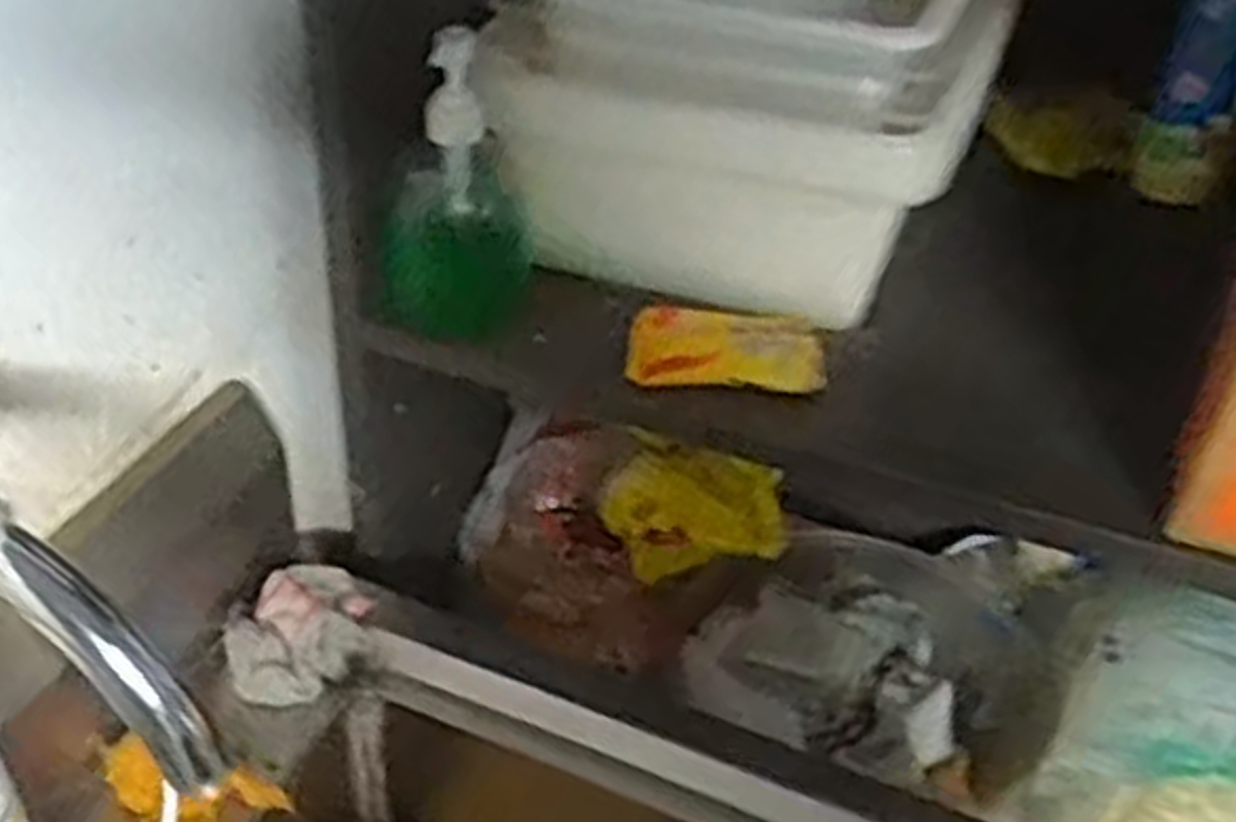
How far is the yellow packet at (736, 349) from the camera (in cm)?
81.2
